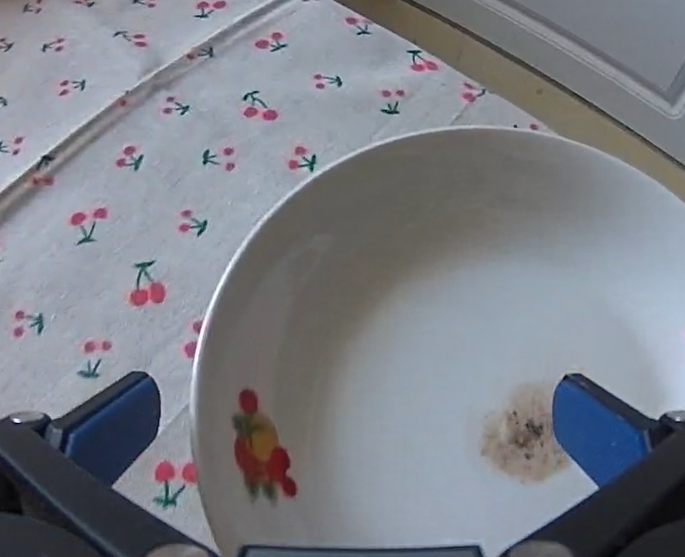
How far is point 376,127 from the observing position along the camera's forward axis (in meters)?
0.228

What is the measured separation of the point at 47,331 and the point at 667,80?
2.656 feet

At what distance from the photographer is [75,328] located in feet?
0.592

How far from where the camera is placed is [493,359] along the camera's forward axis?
0.186 meters

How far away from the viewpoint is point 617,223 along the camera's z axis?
0.197m

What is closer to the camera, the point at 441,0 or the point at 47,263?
the point at 47,263

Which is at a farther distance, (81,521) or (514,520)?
(514,520)

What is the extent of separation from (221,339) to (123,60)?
0.485 ft

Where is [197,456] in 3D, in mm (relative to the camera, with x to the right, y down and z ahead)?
(-34, 42, 138)

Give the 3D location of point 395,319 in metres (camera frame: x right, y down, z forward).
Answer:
(0.016, 0.013, 0.188)

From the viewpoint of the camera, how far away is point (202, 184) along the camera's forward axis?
8.29 inches

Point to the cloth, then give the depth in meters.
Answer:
[53, 141], 0.217 meters

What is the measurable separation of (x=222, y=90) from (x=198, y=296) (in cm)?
9.1

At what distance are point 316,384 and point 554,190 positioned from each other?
101 millimetres

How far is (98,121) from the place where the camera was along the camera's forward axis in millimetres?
221

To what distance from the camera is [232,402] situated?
0.155 m

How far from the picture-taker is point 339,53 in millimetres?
248

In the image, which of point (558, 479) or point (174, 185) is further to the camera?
point (174, 185)

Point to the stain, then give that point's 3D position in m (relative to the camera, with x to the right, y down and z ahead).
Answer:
(524,443), at (0.054, 0.050, 0.175)
